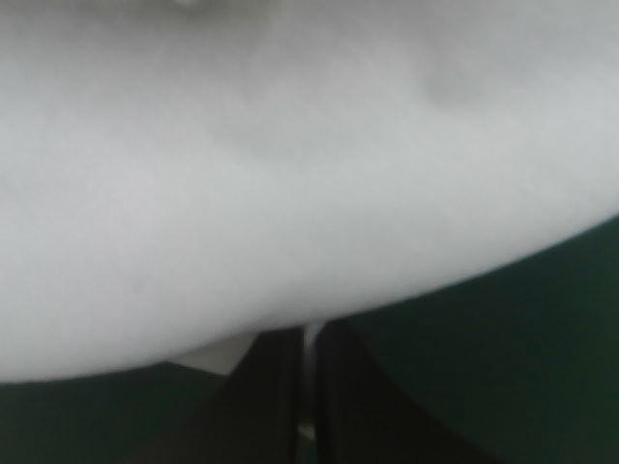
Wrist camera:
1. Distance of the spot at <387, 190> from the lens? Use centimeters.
9.5 centimetres
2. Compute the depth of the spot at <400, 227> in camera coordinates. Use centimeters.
9.6 centimetres
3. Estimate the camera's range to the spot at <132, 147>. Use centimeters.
9.4 centimetres
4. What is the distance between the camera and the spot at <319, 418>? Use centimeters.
9.8 centimetres
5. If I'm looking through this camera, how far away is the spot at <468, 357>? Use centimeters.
11.8 centimetres
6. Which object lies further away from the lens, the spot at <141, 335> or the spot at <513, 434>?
The spot at <513, 434>
